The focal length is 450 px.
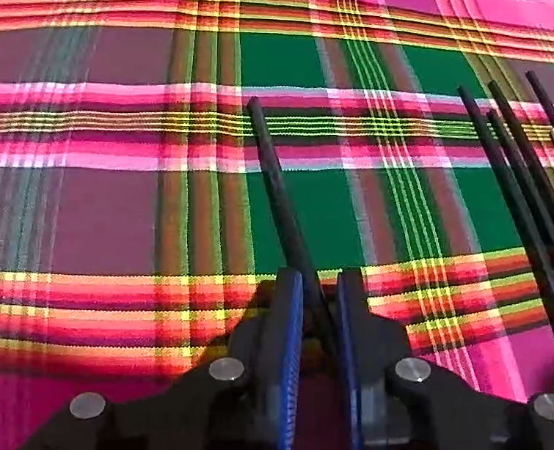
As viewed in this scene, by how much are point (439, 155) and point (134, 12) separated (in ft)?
0.484

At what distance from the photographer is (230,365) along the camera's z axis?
87mm

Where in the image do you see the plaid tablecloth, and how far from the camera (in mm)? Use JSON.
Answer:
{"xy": [70, 91], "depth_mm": 155}

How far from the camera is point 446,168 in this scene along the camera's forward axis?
0.164 meters

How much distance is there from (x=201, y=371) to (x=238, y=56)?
0.440ft

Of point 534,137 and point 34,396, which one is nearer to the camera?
point 34,396

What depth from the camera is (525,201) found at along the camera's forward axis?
0.162 meters

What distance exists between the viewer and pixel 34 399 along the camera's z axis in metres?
0.104

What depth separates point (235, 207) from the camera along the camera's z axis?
14.3 centimetres

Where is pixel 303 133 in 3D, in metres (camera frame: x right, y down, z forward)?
(0.009, -0.033, 0.162)

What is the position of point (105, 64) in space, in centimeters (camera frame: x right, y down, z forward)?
(-7.0, -6.2, 16.4)

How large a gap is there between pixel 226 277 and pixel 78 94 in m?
0.090

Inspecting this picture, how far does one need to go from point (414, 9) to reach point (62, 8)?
0.185 meters

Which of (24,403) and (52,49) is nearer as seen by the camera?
(24,403)

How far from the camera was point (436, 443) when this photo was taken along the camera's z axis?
6.4 centimetres

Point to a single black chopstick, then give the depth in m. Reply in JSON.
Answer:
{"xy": [274, 174], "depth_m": 0.151}

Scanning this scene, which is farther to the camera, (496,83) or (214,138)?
(496,83)

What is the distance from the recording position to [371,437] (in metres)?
0.072

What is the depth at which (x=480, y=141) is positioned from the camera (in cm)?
17.4
